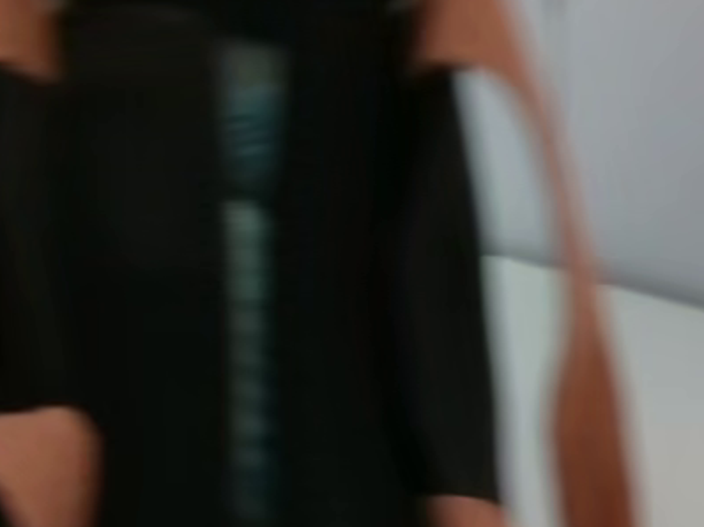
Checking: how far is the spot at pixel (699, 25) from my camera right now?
About 615 millimetres from the camera.
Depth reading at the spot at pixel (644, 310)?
Roughly 705 millimetres.
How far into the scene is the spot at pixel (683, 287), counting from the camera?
Maybe 704 millimetres.
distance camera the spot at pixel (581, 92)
Looks like 693 millimetres.
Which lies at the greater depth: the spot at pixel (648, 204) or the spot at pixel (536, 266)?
The spot at pixel (536, 266) is more distant.
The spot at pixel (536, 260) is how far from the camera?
Maybe 797 millimetres.
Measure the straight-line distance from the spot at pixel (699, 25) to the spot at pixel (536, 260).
Looks like 232 millimetres.
